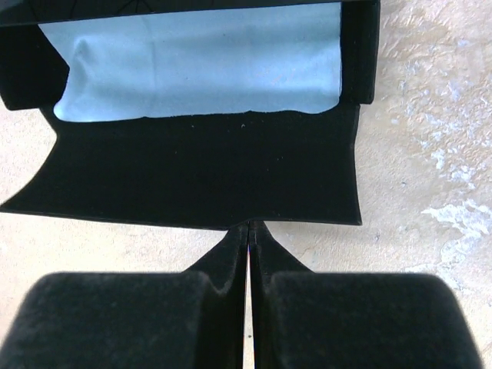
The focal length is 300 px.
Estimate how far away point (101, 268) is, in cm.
19.5
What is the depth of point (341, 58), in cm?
13.2
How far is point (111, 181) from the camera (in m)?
0.151
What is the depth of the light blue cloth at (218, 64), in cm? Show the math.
True span ≈ 13.2 cm
Edge pixels: (68, 73), (341, 57)
Apparent span = √((341 − 68)² + (73 − 57)²) = 273 px
Distance from the camera = focal length × true span ÷ apparent span = 300 × 13.2 ÷ 273 = 14.5 cm
